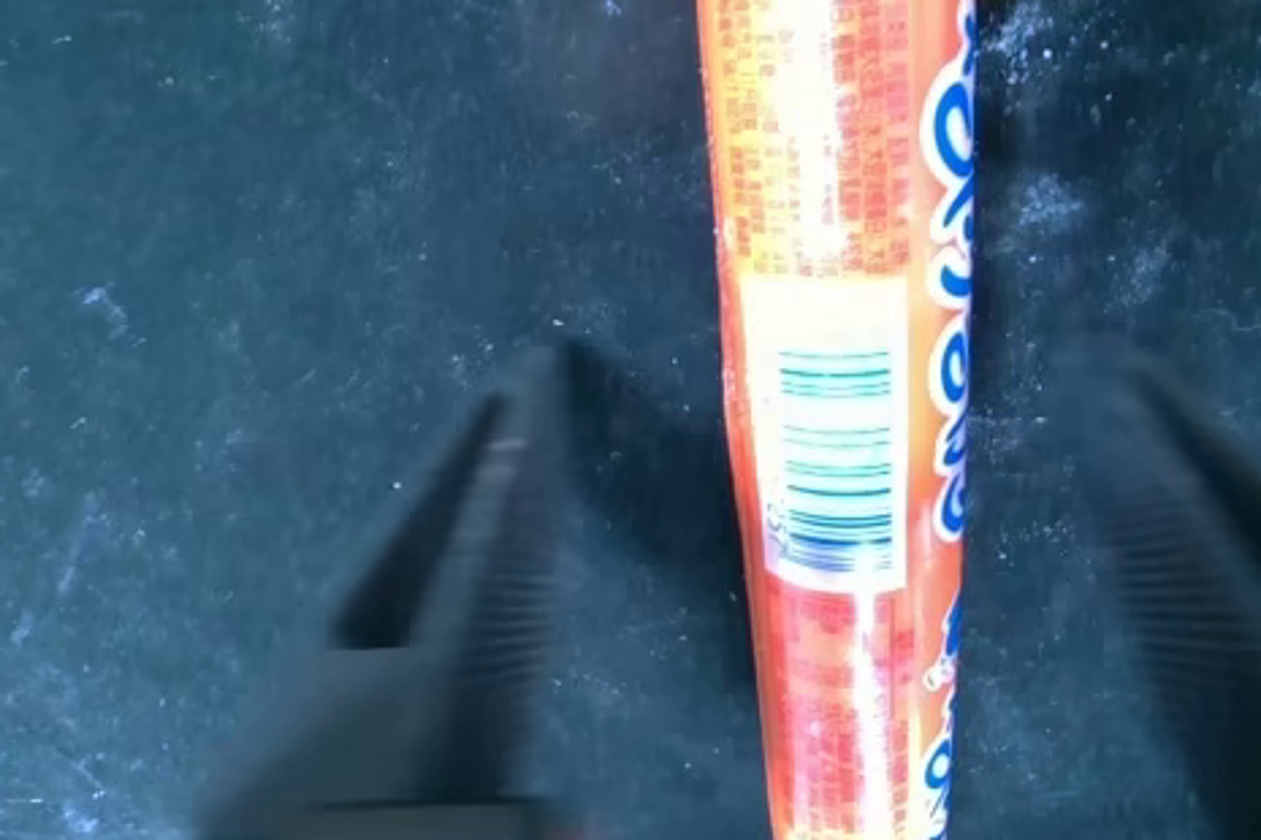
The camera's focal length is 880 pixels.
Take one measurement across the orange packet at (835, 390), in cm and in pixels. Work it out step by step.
True span ~ 2.7 cm
Opposite edges: (724, 393), (966, 387)
Span in the image = sqrt((966 - 724)**2 + (393 - 387)**2) = 242 px
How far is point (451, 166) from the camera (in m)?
0.110
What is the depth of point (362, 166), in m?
0.110
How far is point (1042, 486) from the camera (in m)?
0.130
